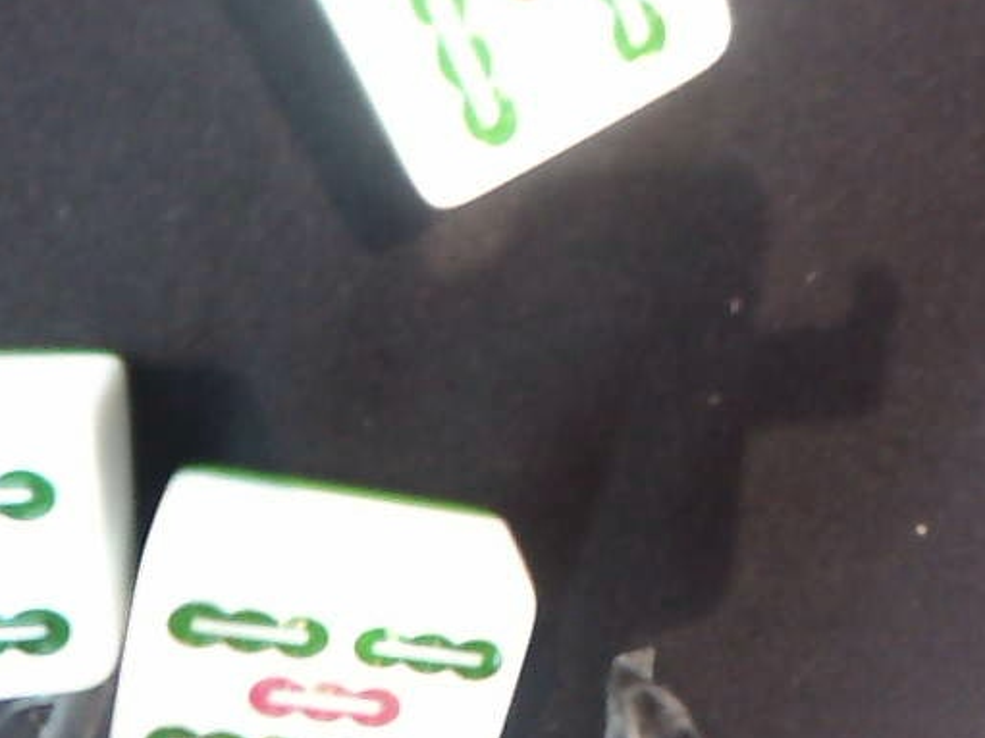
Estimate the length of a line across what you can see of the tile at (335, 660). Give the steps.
True size ≈ 4.6 cm
Opposite edges: (128, 629), (515, 687)
Size in the image = √((515 - 128)² + (687 - 629)²) = 391 px
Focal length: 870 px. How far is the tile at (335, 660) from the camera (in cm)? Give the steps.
Depth = focal length · true size / size in the image = 870 · 4.6 / 391 = 10.2 cm
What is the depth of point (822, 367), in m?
0.125
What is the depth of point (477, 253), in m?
0.112
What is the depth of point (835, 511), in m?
0.133
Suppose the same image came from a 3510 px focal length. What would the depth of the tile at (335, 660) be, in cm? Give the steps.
Depth = focal length · true size / size in the image = 3510 · 4.6 / 391 = 41.3 cm
